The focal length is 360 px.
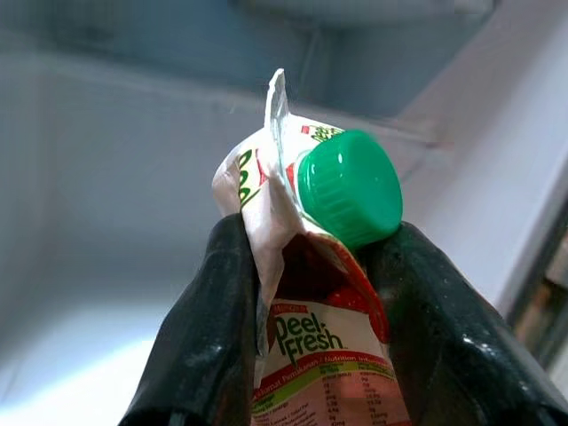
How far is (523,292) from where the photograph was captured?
26.3cm

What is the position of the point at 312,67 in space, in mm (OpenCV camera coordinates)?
(43, -206, 514)

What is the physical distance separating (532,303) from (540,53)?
0.596 ft

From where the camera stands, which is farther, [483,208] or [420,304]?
[483,208]

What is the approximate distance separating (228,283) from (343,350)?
0.04 meters

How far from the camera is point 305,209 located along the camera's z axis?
0.07 m

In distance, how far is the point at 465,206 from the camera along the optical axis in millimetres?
305

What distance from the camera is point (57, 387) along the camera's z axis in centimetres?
20.3

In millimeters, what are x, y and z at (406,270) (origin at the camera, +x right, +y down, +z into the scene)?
(25, 12, 72)

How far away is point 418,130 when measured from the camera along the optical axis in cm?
35.7

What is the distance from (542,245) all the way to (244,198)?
0.26 m

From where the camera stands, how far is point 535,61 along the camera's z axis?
25.7cm

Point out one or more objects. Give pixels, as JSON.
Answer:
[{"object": "juice carton", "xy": [311, 292]}]

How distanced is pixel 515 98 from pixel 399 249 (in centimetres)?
26.4

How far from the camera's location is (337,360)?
92mm

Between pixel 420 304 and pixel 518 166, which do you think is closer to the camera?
pixel 420 304

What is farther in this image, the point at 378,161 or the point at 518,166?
the point at 518,166

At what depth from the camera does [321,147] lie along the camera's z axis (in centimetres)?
7.8
